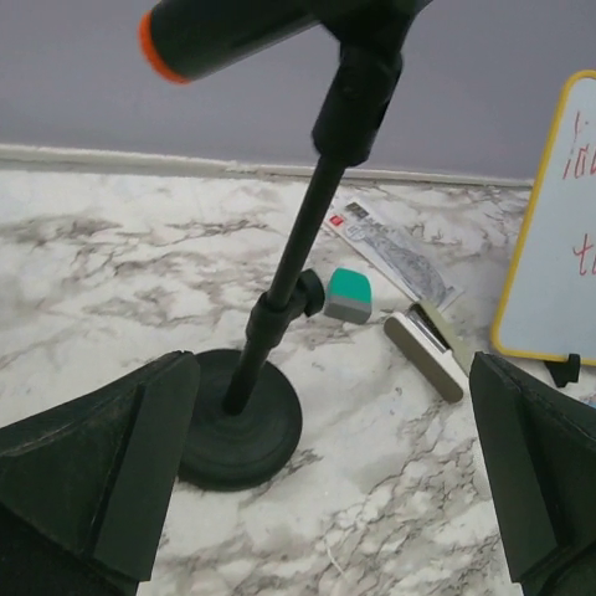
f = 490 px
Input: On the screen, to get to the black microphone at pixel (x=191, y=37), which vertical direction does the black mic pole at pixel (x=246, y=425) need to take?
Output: up
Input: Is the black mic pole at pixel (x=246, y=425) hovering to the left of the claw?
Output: yes
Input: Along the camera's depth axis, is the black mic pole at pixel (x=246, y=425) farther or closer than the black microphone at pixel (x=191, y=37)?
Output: farther
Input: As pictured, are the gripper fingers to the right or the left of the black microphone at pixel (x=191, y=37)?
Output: right
